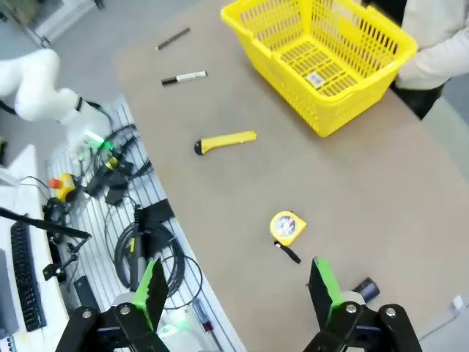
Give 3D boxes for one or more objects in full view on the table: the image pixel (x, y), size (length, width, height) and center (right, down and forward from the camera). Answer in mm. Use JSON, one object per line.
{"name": "black cylindrical object", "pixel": [368, 289], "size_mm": [34, 33, 54], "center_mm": [235, 202, 402]}

